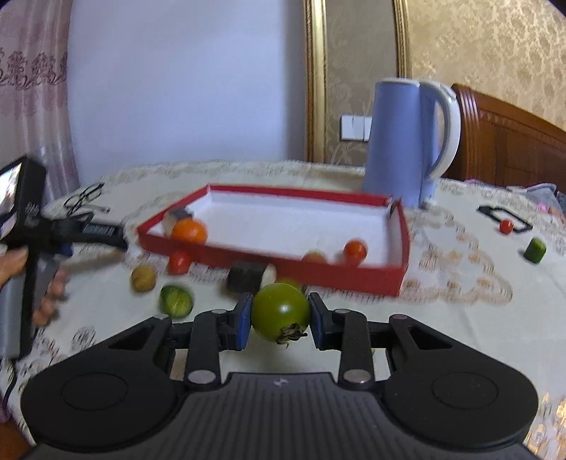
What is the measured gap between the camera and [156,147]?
1063 mm

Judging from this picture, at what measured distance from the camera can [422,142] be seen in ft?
1.280

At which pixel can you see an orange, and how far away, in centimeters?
(189, 230), 30.2 centimeters

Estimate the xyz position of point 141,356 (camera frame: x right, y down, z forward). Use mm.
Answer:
(-37, 33, 60)

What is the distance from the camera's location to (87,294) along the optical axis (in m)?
0.234

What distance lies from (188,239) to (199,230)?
0.035 metres

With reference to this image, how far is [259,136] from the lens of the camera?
103.6 centimetres

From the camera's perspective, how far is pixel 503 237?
327 millimetres

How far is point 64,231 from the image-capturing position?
19.1 centimetres

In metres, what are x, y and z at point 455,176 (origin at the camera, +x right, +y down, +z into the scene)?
(0.744, -0.252, 0.924)

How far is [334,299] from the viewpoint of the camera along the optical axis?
23.5 centimetres

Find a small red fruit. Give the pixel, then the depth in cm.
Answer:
[506,226], 32.9 cm

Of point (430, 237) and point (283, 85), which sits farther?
point (283, 85)

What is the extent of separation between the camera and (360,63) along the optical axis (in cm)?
80.9

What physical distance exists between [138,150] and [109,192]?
59.9 cm

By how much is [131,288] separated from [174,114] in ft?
3.271

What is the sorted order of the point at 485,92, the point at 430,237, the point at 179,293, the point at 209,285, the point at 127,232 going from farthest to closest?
the point at 485,92
the point at 127,232
the point at 430,237
the point at 209,285
the point at 179,293

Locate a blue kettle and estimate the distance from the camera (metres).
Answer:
[400,142], 0.403 metres

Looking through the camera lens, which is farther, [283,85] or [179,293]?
[283,85]

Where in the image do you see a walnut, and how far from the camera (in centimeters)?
[143,279], 23.5 centimeters

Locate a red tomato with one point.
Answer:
(356, 250)

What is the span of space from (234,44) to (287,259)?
104.1 centimetres

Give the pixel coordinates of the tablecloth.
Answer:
(442, 329)
